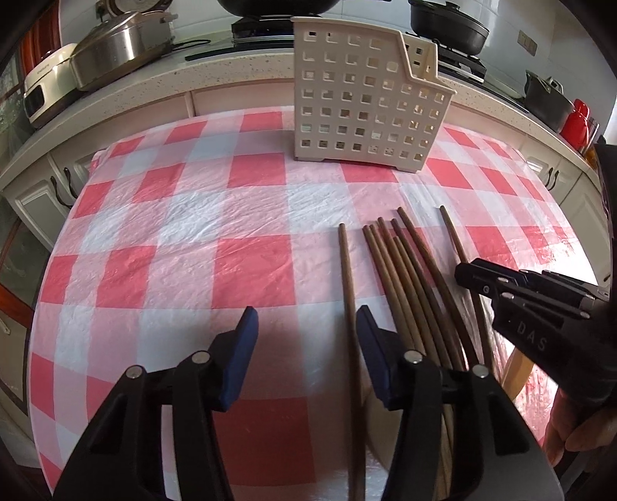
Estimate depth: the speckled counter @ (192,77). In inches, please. 9.3 inches
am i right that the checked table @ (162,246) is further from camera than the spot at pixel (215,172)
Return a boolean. false
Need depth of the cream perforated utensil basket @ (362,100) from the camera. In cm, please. 17.5 centimetres
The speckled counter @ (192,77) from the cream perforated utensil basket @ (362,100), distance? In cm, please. 24.4 centimetres
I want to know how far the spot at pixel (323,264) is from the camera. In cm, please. 16.8 centimetres
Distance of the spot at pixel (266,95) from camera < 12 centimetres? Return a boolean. false
